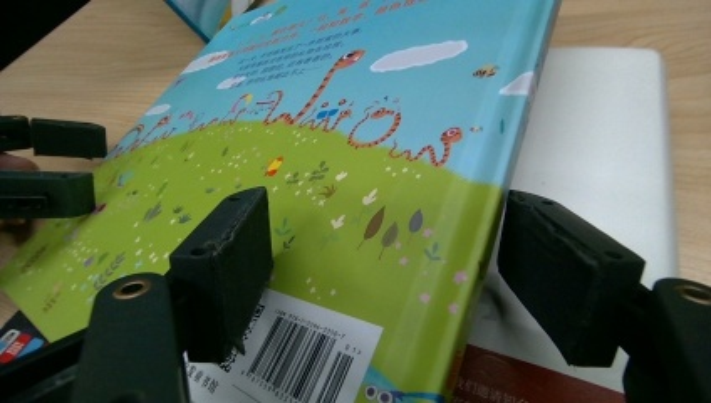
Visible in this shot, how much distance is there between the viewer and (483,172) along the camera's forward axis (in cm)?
8.5

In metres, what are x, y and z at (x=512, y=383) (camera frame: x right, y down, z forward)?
(0.041, 0.047, 0.094)

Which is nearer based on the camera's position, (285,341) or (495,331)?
(285,341)

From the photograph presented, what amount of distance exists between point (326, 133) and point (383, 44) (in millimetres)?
61

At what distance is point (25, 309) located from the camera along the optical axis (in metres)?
0.167

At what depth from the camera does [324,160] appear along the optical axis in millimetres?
120

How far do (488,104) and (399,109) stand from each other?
30 millimetres

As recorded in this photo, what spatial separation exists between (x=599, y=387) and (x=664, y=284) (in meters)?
0.033

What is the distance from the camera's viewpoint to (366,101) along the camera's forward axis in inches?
5.32

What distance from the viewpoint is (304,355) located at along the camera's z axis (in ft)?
0.255

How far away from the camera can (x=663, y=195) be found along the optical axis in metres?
0.114

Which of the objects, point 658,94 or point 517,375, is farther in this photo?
point 658,94

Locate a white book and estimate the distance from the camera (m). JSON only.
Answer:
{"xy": [604, 126], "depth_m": 0.134}

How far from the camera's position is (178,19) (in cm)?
38.9

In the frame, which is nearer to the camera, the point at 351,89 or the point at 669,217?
the point at 669,217

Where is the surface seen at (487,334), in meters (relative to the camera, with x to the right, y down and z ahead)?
(0.037, 0.037, 0.102)

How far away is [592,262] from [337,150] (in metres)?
0.078

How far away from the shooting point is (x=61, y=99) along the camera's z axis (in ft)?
1.140
